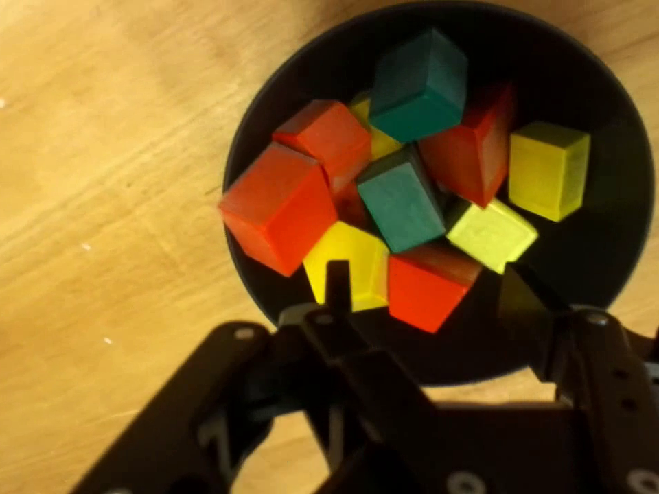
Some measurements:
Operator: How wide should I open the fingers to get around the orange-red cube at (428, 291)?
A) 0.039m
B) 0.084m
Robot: A
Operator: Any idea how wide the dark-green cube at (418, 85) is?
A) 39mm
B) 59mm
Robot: A
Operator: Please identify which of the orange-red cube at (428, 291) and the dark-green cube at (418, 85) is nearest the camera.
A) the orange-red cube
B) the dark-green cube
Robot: B
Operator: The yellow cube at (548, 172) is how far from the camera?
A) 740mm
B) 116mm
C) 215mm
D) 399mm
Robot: C
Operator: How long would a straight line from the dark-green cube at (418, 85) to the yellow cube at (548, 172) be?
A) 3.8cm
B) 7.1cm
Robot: B
